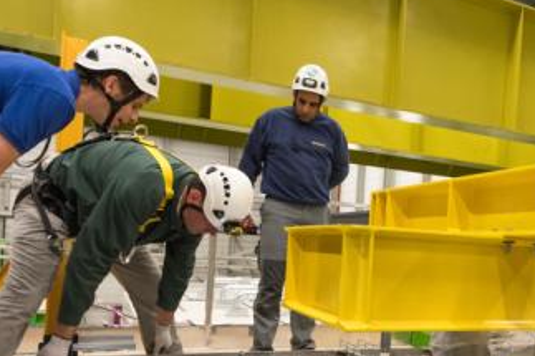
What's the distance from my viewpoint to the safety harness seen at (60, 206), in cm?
220.6 centimeters
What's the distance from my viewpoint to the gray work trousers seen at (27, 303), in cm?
203.0 centimeters
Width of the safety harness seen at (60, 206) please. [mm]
382 millimeters
